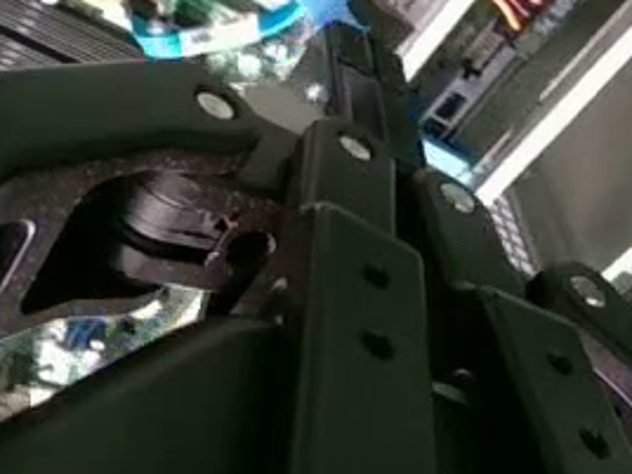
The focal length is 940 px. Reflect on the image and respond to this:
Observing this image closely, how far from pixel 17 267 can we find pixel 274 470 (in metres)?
0.039

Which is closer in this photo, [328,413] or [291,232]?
[328,413]

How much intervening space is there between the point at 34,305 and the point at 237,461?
3.8 cm

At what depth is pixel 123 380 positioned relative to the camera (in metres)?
0.078

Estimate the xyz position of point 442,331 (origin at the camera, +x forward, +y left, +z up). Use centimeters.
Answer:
(11.1, -1.5, -1.1)

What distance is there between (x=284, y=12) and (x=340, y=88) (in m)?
0.170

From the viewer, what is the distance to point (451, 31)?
229mm

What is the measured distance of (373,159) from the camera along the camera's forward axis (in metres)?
0.124

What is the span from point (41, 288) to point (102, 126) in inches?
0.81

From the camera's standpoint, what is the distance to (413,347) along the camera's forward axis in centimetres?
8.8

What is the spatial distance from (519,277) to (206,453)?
0.059 meters

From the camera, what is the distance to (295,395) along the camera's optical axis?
0.077m

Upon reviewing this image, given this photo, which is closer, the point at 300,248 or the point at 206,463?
the point at 206,463

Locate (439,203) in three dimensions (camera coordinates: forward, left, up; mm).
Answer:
(128, -17, 5)

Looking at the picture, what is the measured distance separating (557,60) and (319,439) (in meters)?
0.169

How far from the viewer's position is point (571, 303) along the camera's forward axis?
121 millimetres

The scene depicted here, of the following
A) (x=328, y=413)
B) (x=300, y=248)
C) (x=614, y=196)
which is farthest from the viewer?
(x=614, y=196)

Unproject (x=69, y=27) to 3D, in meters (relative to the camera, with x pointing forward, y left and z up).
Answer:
(0.348, 0.094, 0.080)

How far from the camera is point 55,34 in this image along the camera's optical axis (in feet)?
1.147

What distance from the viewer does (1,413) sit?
0.463m

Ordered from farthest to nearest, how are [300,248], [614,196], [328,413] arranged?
1. [614,196]
2. [300,248]
3. [328,413]

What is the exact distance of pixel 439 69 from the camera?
229 millimetres

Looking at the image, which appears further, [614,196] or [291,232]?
[614,196]
